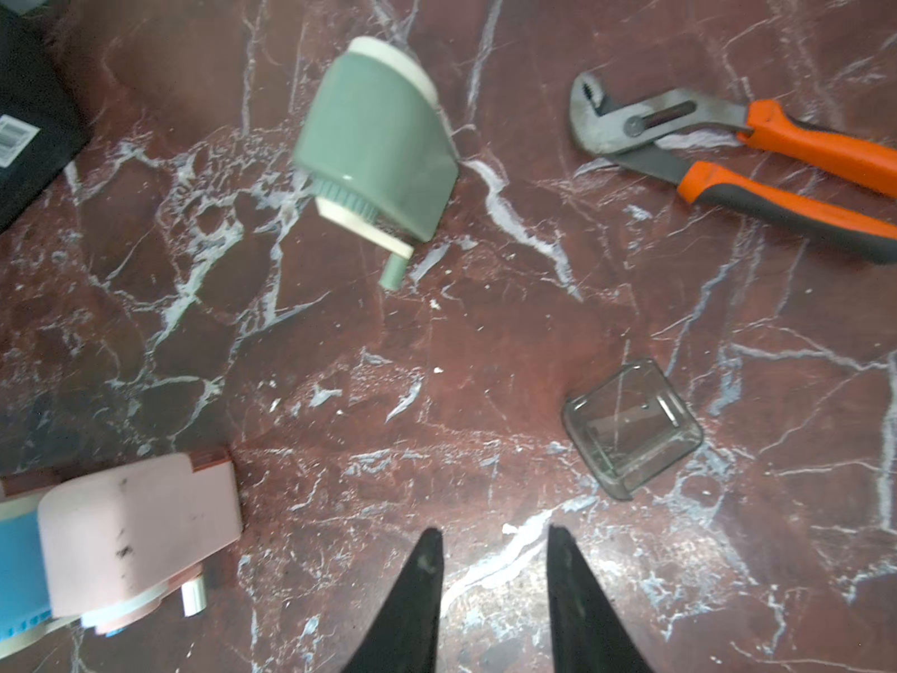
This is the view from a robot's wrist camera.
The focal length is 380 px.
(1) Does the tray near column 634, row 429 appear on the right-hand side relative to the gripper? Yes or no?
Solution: yes
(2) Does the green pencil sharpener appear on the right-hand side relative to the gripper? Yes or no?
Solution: no
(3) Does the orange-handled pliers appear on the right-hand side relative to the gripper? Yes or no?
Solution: yes
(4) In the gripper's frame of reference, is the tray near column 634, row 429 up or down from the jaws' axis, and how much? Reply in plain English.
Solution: The gripper should go 2.3 in down.
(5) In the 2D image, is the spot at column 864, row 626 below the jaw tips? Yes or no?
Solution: Yes.
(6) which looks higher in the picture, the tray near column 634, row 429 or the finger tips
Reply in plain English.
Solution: In the picture, the tray near column 634, row 429 appears higher than the finger tips.
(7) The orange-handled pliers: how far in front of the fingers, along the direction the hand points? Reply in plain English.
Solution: About 6.1 in.
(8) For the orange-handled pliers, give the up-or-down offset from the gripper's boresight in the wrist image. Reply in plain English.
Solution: Jog 3.0 in up.
